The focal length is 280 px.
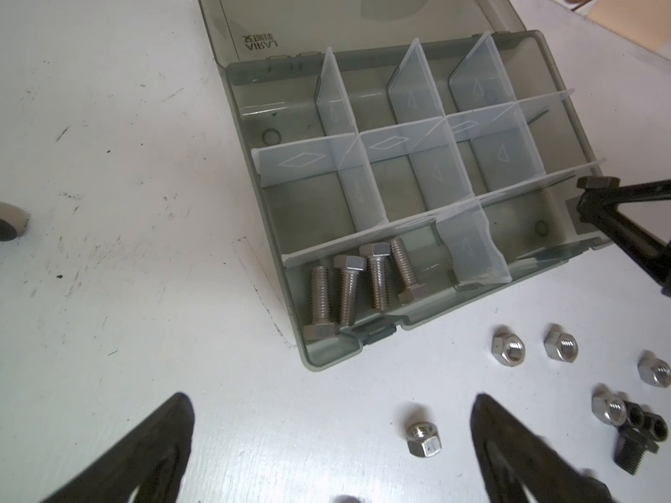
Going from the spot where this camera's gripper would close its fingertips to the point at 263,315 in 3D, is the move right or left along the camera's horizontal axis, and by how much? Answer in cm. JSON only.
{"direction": "left", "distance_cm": 5.3}

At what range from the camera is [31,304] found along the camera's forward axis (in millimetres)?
178

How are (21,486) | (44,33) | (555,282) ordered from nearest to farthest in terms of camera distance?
(21,486) → (44,33) → (555,282)

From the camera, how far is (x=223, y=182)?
0.220 metres

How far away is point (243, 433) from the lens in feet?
0.636

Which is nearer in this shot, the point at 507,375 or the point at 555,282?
the point at 507,375

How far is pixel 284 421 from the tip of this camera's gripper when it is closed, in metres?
0.128

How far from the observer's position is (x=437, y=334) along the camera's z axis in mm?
241

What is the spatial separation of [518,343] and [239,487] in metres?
0.241

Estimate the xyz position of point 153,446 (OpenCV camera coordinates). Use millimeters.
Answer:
(-49, 49, 75)

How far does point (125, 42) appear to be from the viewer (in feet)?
0.726

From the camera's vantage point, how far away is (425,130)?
0.219m

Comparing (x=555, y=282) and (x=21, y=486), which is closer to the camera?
(x=21, y=486)

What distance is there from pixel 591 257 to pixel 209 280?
37.0cm

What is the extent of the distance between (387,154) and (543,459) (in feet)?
0.713

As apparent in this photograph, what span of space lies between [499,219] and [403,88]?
0.146 m

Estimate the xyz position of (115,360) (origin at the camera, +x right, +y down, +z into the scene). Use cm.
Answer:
(-14.5, 6.7, 18.4)

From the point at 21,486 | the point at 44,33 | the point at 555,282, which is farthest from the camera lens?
the point at 555,282

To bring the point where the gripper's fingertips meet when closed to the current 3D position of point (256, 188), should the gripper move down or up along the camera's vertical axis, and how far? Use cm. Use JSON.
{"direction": "up", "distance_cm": 8.8}

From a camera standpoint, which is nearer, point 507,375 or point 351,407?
point 351,407

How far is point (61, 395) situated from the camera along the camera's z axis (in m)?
0.174

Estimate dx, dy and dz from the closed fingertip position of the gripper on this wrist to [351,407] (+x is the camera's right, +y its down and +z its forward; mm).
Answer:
(13, 60, 118)

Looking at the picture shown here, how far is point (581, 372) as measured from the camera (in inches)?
10.59

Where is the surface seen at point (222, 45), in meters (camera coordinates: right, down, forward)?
(-0.087, -0.147, 0.213)

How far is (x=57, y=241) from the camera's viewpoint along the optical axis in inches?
7.37

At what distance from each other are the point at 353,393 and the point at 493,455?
0.472 feet

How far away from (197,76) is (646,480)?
0.526 meters
